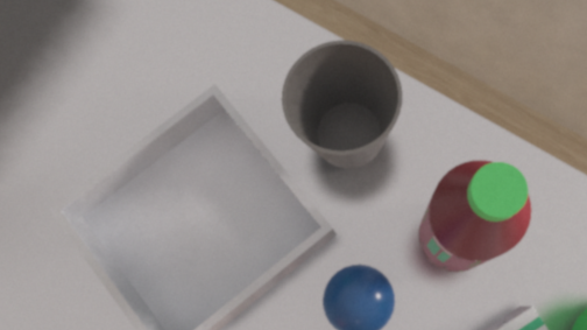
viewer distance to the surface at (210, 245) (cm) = 48
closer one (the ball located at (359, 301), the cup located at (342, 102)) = ball
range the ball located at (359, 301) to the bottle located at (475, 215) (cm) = 13
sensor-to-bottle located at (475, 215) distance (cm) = 30
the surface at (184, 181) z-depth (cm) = 50
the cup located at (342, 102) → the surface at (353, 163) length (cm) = 7
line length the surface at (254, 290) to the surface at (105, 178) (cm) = 16
